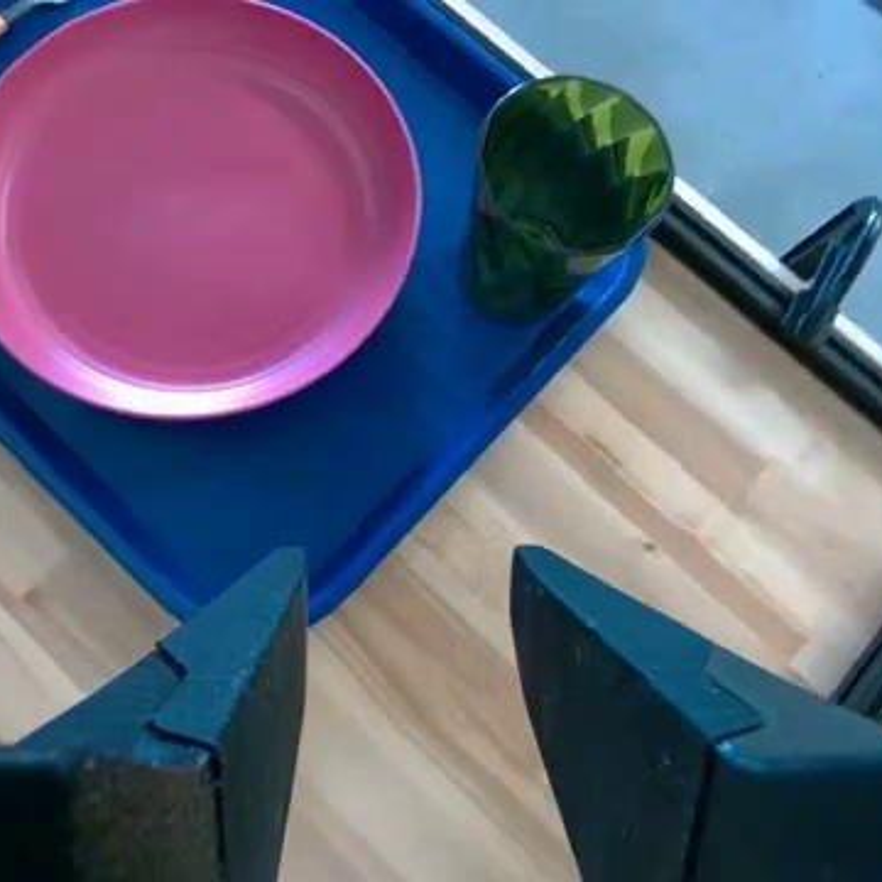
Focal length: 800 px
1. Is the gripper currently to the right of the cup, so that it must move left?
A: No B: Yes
A
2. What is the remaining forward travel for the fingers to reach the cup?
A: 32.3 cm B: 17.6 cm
A
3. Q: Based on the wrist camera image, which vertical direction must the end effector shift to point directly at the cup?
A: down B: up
B
